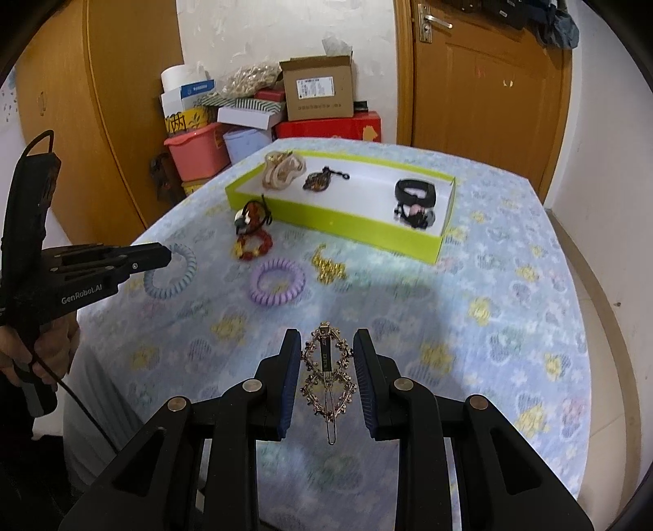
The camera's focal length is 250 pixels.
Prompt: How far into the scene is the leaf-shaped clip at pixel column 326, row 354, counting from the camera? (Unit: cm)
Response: Approximately 12.3 cm.

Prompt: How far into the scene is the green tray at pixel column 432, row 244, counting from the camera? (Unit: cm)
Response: Approximately 21.1 cm.

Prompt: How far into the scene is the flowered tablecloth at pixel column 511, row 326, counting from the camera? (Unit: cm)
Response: Approximately 16.9 cm.

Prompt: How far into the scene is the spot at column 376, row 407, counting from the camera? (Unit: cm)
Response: Approximately 7.1 cm.

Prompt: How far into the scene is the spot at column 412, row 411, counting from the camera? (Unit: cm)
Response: Approximately 6.3 cm.

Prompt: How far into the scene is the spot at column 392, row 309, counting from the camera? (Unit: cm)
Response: Approximately 19.7 cm.

